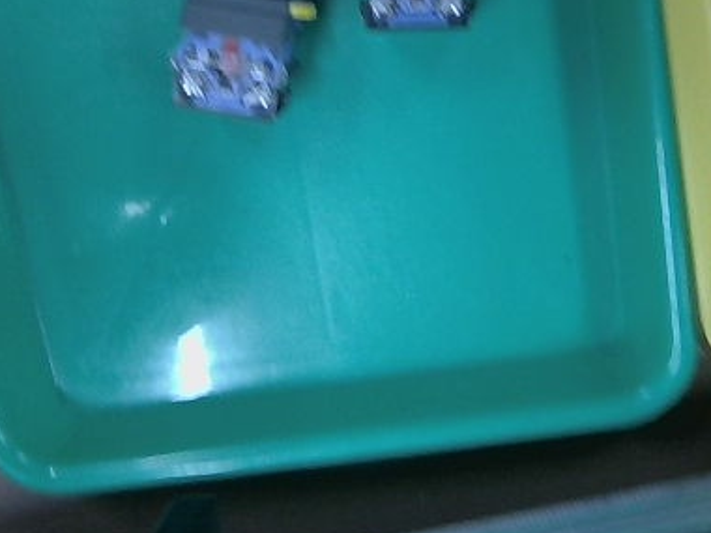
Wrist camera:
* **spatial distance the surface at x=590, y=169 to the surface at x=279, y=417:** 14.0 centimeters
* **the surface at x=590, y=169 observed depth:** 29.2 centimeters
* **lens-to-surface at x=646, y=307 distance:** 29.2 centimeters
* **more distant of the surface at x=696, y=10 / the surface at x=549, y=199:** The surface at x=549, y=199
